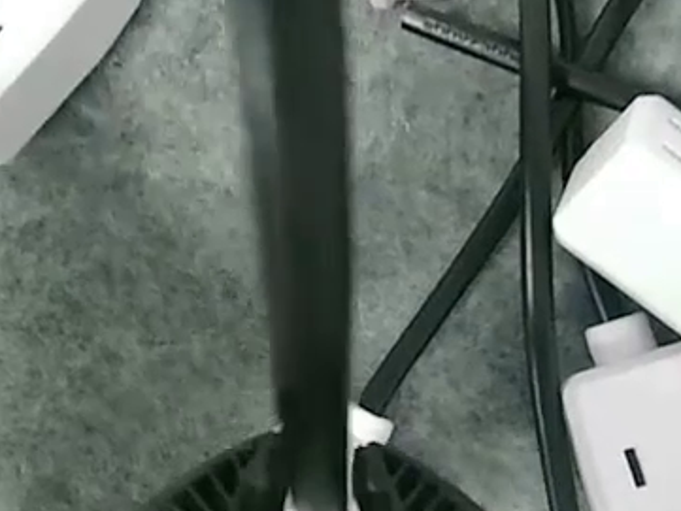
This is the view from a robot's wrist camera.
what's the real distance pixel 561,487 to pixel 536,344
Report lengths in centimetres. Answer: 2.8 centimetres
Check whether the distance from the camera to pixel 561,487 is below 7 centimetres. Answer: no
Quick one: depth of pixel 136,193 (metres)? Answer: 0.184 metres
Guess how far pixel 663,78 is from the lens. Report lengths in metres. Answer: 0.164 metres
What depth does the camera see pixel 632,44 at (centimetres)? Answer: 16.5 centimetres
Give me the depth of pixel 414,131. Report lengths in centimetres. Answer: 17.3 centimetres
